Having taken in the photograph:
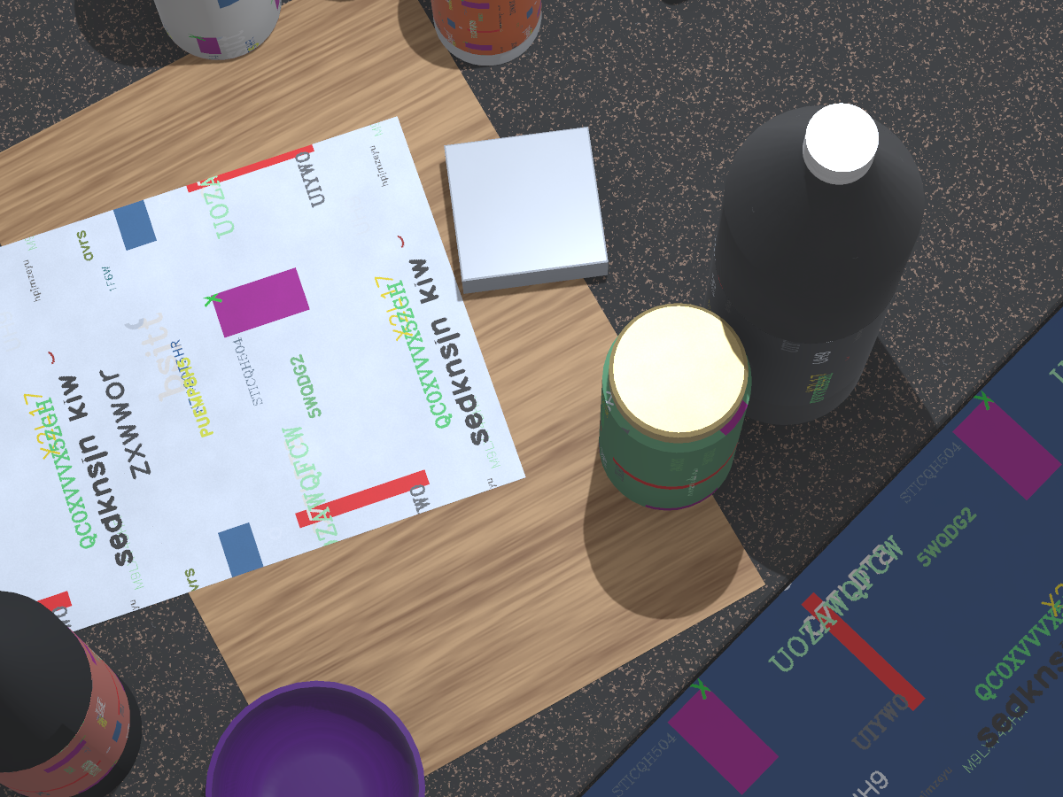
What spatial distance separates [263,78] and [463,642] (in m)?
0.325

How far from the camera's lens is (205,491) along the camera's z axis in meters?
1.396

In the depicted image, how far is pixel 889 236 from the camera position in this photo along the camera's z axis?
1.165m

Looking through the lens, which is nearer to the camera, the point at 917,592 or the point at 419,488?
the point at 419,488

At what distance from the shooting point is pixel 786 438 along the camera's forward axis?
1.400 meters

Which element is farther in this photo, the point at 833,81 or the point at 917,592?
the point at 917,592

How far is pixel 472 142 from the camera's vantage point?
4.651 ft

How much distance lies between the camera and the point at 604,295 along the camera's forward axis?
1.421 metres

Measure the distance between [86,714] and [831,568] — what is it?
1079 millimetres

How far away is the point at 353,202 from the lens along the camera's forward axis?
143.5 cm

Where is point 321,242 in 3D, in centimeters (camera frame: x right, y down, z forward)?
(-11.1, -8.3, 142.9)

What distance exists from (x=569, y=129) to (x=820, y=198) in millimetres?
305

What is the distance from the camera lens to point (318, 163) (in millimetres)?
1440

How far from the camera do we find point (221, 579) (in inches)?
54.48

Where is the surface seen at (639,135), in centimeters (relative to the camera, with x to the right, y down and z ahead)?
(5.7, -14.1, 144.3)

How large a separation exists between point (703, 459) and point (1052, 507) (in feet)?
3.242
